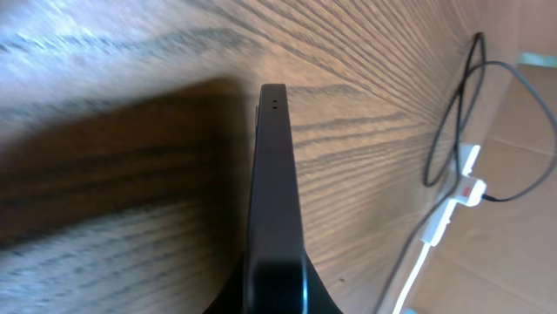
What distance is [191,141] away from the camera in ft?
0.308

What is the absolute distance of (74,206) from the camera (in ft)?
0.244

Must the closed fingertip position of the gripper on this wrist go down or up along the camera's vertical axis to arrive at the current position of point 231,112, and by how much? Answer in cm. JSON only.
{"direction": "up", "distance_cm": 5.0}

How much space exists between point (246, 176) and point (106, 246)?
0.181 ft

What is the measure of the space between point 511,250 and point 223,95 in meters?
0.980

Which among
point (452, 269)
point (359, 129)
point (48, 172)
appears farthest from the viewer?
point (452, 269)

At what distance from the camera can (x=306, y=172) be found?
154 millimetres

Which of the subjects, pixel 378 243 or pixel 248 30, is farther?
pixel 378 243

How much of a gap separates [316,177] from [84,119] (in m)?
0.119

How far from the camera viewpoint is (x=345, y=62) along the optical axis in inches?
5.69

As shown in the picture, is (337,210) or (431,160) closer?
(337,210)

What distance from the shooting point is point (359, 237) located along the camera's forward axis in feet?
0.862

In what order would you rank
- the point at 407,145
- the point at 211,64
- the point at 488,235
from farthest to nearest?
the point at 488,235 → the point at 407,145 → the point at 211,64

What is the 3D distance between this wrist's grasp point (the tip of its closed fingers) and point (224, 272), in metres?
0.049

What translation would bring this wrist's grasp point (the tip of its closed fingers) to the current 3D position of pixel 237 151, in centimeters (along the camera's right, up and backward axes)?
(-1.5, 3.6, -1.5)

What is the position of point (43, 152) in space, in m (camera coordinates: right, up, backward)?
(-0.055, 0.001, -0.065)

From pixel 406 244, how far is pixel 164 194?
45.3cm

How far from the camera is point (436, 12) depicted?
0.210 meters

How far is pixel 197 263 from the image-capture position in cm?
11.7

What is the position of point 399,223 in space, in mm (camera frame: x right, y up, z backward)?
(155, -85, -364)

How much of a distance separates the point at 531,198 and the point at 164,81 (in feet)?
3.211

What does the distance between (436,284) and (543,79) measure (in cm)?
65.3

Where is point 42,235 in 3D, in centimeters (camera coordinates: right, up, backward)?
(-6.0, -2.0, -7.1)

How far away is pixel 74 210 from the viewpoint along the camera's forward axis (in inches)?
2.94

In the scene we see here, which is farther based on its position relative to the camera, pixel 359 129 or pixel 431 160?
pixel 431 160

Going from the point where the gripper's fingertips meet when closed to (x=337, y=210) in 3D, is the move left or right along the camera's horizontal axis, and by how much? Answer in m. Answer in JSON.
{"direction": "right", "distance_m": 0.042}

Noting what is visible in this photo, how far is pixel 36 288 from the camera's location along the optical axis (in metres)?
0.075
